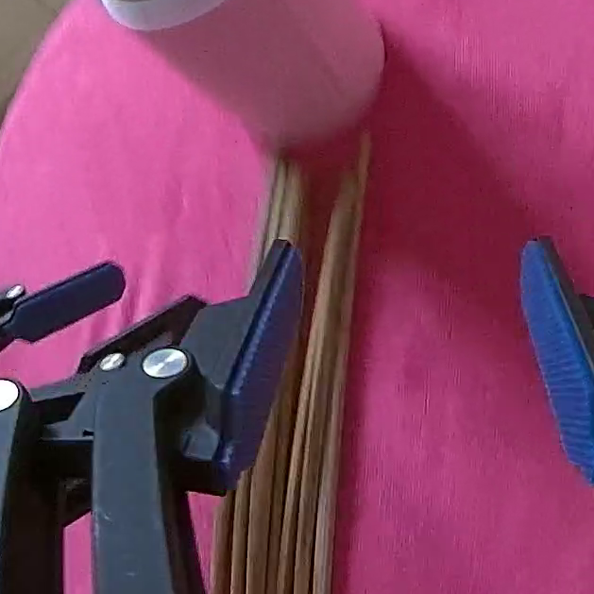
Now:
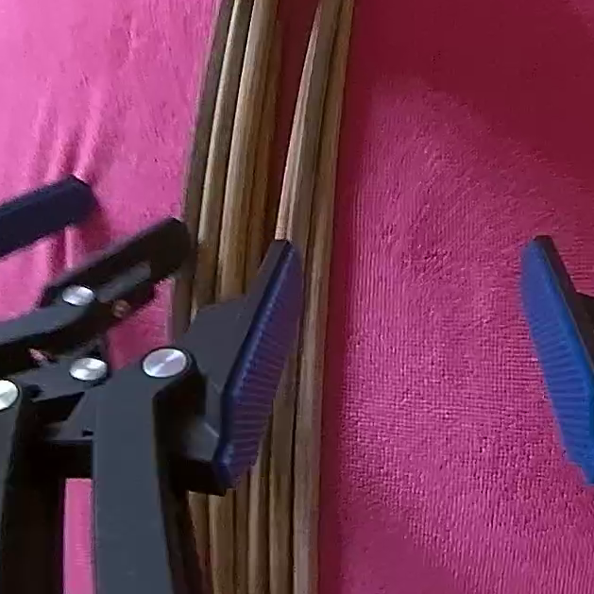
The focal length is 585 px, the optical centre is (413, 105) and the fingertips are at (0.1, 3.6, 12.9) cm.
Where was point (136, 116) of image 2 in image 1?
[189, 264]
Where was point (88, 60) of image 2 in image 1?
[145, 213]
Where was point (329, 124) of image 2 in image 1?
[346, 287]
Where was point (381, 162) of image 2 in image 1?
[386, 317]
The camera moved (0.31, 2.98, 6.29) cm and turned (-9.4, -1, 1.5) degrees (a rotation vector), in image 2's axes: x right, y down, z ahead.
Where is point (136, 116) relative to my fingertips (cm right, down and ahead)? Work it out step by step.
In image 1: (189, 264)
Lens distortion: large, but it has little effect on this depth
With the camera's turn undone = (189, 264) rotated by (9.4, 1, -1.5) degrees = (210, 169)
Parallax in x = 210 - 136 = 74 px
Pixels from centre = 210 - 413 = -203 px
Depth = (focal length · move right - pixels from centre · move ahead) / parallax = (585 · 0.31 - (-203) · 6.29) / 74 = (181.35 - (-1276.87)) / 74 = 1458.22 / 74 = 19.7 cm
Right of the camera ≈ -10.1 cm
Down from the camera ≈ 0.4 cm
Offset = (right, down, depth) - fingertips = (-10.1, 0.4, 19.7) - (0.1, 3.6, 12.9) = (-10.2, -3.2, 6.8) cm
Is that point where the fingertips would close? no
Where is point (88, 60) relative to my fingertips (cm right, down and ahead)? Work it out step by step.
In image 1: (145, 213)
Lens distortion: too large to triangulate
Depth by eye ≈ 20.4 cm
Right of the camera ≈ -12.8 cm
Down from the camera ≈ -1.8 cm
Offset = (right, down, depth) - fingertips = (-12.8, -1.8, 20.4) - (0.1, 3.6, 12.9) = (-12.9, -5.4, 7.5) cm
Is that point where the fingertips would close? no
